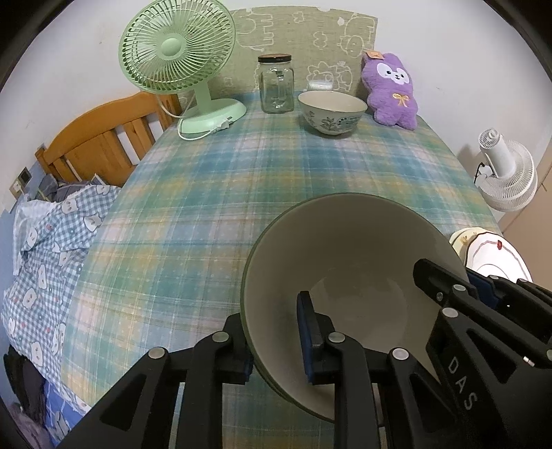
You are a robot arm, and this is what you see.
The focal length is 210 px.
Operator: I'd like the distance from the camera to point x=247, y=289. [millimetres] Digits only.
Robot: 88
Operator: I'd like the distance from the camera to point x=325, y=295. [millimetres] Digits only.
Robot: 137
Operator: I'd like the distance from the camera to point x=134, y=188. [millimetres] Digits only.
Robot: 303
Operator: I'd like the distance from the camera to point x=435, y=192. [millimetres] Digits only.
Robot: 268
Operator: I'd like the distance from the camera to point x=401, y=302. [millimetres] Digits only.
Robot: 131
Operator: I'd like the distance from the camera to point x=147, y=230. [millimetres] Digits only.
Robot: 248
